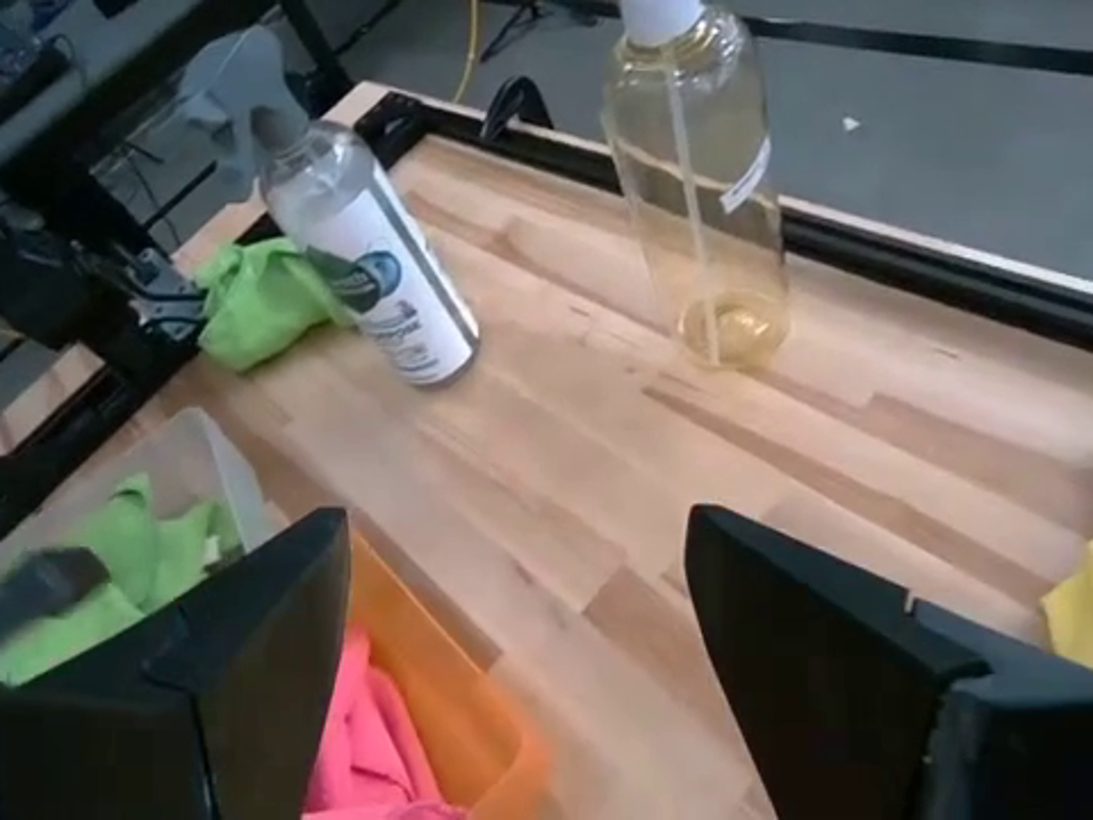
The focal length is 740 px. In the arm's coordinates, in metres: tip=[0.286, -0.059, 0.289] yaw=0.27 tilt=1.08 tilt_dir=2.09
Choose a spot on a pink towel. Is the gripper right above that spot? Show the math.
Pink towel: at (370, 784)
Spot straight below the gripper: below the picture
Error right in the picture ≈ -0.177 m
Error up in the picture ≈ 0.028 m
Picture right, in the arm's axes = (cos(yaw), sin(yaw)) = (cos(0.27), sin(0.27)) = (0.964, 0.267)
Picture up, in the arm's axes = (-sin(yaw), cos(yaw)) = (-0.267, 0.964)
Move = error right · picture right + error up · picture up = -0.177 · (0.964, 0.267) + 0.028 · (-0.267, 0.964) = (-0.178, -0.020) m
Goal = tip + move = (0.286, -0.059) + (-0.178, -0.020) = (0.108, -0.079) m
Distance to move = √((-0.178)² + (-0.020)²) = 0.179 m
Lined up (within 0.02 m)? 0.179 ≥ 0.02, so no
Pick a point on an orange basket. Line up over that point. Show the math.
Orange basket: at (486, 750)
Spot straight below the gripper: below the picture
Error right in the picture ≈ -0.135 m
Error up in the picture ≈ 0.051 m
Picture right, in the arm's axes = (cos(yaw), sin(yaw)) = (cos(0.27), sin(0.27)) = (0.964, 0.267)
Picture up, in the arm's axes = (-sin(yaw), cos(yaw)) = (-0.267, 0.964)
Move = error right · picture right + error up · picture up = -0.135 · (0.964, 0.267) + 0.051 · (-0.267, 0.964) = (-0.144, 0.013) m
Goal = tip + move = (0.286, -0.059) + (-0.144, 0.013) = (0.142, -0.046) m
Distance to move = √((-0.144)² + 0.013²) = 0.145 m
Already lined up (within 0.02 m)? 0.145 ≥ 0.02, so no
